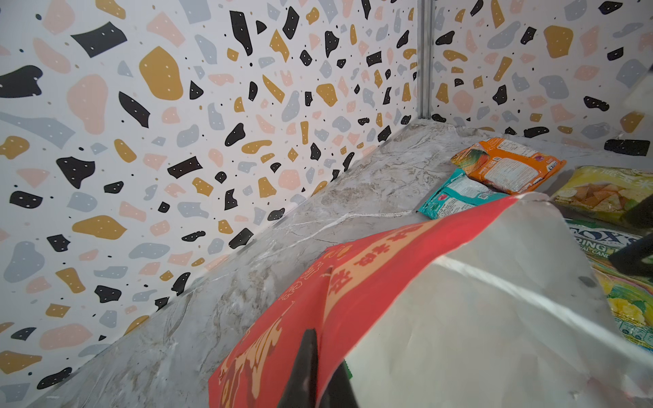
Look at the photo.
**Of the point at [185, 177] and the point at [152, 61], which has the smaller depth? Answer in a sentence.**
From the camera's viewpoint, the closer of the point at [185, 177] and the point at [152, 61] is the point at [152, 61].

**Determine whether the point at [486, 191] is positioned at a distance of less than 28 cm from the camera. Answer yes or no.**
no

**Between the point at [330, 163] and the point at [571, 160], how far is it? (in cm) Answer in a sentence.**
The point at [571, 160] and the point at [330, 163] sit about 49.2 cm from each other.

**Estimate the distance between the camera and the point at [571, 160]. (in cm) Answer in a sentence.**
The scene depth at the point at [571, 160] is 44.7 cm.

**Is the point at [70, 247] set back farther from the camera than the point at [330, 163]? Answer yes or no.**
no

